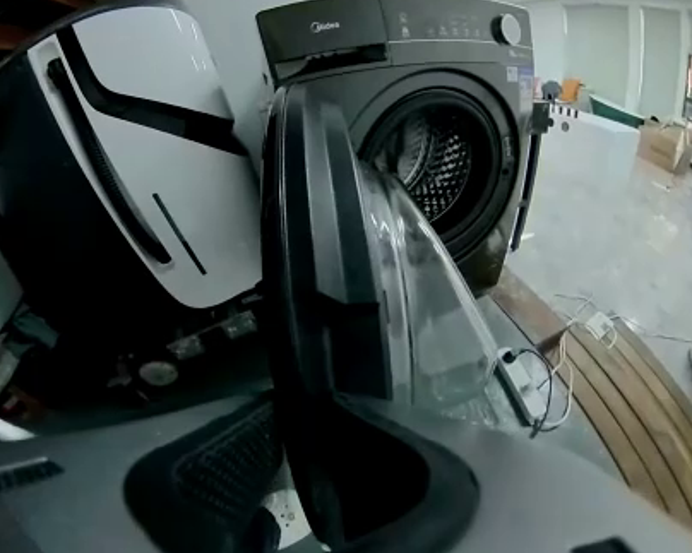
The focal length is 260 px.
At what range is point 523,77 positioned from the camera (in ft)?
1.43

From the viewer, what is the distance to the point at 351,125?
1.393 feet

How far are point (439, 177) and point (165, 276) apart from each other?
754 millimetres

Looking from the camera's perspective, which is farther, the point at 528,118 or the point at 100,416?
the point at 100,416

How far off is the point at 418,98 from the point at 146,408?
113.6cm

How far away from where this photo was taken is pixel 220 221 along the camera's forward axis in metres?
0.58

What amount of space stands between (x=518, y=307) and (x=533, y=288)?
0.56 meters

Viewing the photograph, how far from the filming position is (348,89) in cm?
38.2

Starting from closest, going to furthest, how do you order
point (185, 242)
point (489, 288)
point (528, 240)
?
point (185, 242)
point (489, 288)
point (528, 240)

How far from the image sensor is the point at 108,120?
331 millimetres

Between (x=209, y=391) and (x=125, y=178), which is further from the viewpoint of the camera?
(x=209, y=391)

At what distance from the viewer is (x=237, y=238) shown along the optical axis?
0.63 m

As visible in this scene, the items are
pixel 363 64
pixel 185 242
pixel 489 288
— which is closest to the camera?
pixel 363 64

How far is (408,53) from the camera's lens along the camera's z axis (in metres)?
0.36

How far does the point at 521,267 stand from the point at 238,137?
1518 mm

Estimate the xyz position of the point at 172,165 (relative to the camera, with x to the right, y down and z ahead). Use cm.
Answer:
(-36.8, -24.1, 45.1)

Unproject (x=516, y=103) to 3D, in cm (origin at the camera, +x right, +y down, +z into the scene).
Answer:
(39.0, -37.5, 46.5)

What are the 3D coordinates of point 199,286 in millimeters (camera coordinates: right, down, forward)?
(-380, 29, 607)

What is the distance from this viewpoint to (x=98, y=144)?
33.7 cm

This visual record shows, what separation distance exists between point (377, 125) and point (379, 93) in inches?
2.32

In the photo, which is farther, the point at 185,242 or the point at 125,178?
the point at 185,242

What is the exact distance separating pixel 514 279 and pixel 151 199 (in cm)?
116.7

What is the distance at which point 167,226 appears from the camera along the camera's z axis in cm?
49.7
